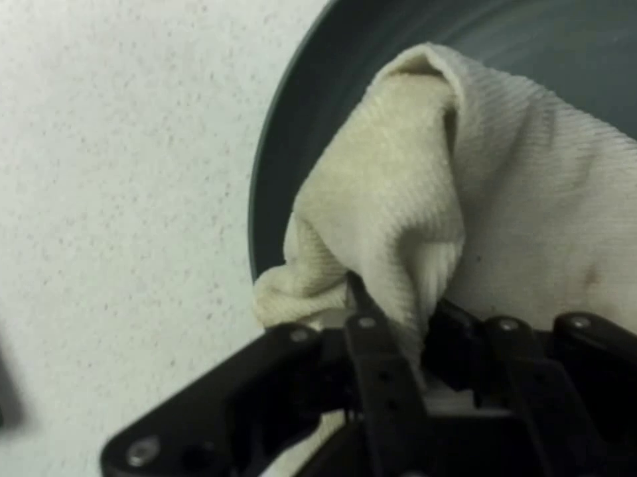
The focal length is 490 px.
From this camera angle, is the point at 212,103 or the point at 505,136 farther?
the point at 212,103

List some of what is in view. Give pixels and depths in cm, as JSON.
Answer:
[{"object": "towel", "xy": [580, 218], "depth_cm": 18.0}]

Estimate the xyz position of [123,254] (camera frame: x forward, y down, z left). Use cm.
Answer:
(25.9, 0.9, 10.6)

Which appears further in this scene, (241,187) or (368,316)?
(241,187)

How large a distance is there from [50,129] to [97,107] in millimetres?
34

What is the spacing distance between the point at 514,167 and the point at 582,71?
0.050 metres

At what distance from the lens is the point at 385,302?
14.1 cm

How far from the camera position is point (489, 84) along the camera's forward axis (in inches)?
6.20

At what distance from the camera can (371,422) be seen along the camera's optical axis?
8.6 cm

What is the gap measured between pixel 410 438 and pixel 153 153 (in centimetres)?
20.5

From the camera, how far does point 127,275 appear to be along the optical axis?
260 mm

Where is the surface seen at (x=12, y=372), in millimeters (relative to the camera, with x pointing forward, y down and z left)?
(297, 85, 193)

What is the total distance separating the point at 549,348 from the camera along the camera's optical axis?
0.121 m

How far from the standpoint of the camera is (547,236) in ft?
0.594

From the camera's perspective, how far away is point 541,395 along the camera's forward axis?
0.312 feet

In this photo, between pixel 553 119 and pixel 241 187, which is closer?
pixel 553 119

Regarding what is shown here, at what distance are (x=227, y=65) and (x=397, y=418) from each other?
7.33 inches

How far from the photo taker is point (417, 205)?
0.472 feet
